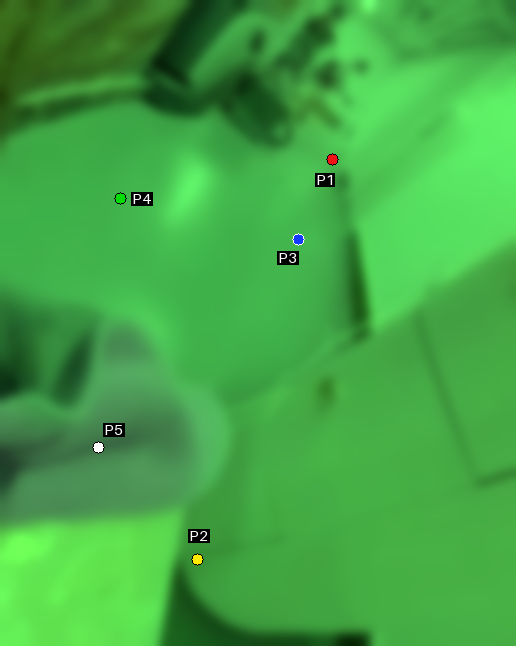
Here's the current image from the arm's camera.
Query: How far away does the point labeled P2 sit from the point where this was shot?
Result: 0.45 m
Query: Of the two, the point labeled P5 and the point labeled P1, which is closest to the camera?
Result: the point labeled P5
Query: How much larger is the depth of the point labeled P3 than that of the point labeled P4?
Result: 0.80 m
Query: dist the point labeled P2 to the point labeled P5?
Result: 0.45 m
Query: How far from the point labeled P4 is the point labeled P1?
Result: 3.76 m
